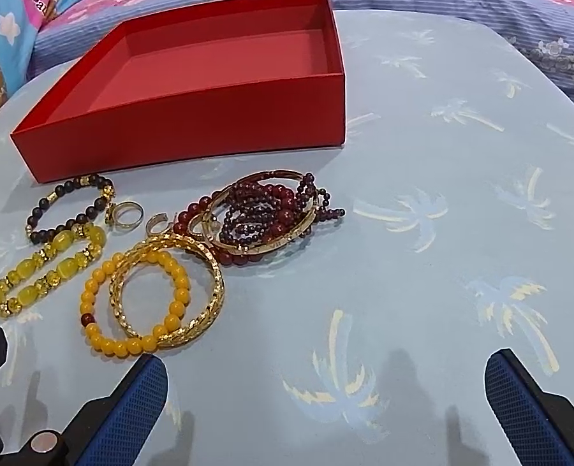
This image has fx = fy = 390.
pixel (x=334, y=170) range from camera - 23.5 centimetres
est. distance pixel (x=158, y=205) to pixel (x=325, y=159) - 10.7 centimetres
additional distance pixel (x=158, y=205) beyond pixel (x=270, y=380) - 8.0 centimetres
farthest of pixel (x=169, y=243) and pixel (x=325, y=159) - pixel (x=325, y=159)
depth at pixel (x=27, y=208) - 25.5 centimetres
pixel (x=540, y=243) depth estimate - 18.0 centimetres
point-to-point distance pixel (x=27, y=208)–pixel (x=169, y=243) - 14.8 centimetres
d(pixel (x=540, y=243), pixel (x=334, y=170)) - 12.7 centimetres
